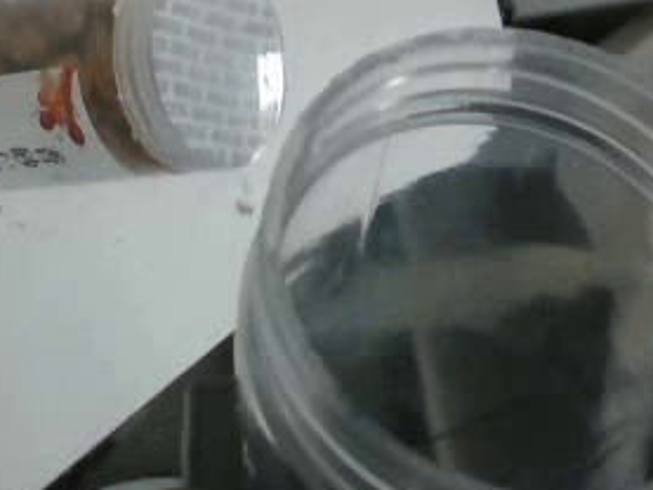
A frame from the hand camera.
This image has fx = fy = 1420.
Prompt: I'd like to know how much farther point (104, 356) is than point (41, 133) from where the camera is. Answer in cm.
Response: 11.8 centimeters

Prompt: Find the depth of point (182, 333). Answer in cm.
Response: 57.8 centimeters

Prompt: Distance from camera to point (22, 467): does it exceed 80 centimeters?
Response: no

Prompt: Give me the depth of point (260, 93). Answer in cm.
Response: 42.9 centimeters

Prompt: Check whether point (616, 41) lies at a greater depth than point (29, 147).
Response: yes

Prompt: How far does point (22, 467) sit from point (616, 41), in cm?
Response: 85.7 centimeters

